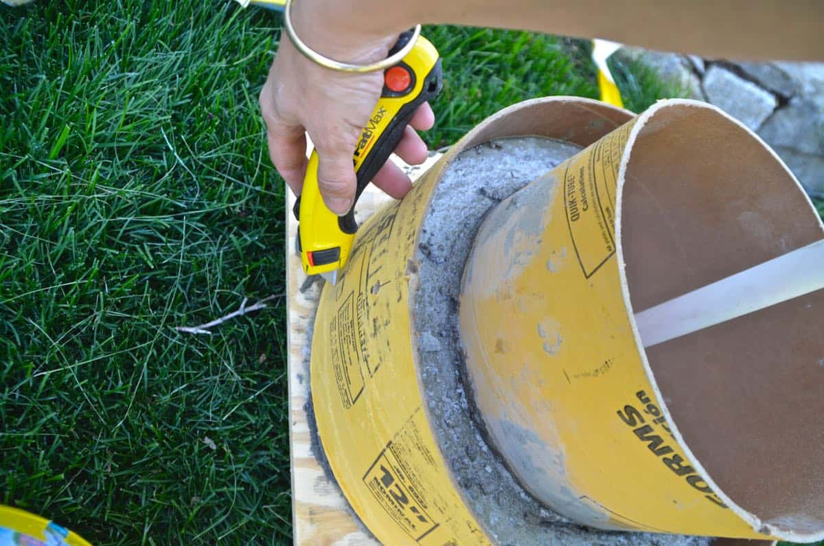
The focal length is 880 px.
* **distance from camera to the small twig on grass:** 74.0cm
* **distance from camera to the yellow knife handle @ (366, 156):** 55.2cm
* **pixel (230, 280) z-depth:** 75.4cm
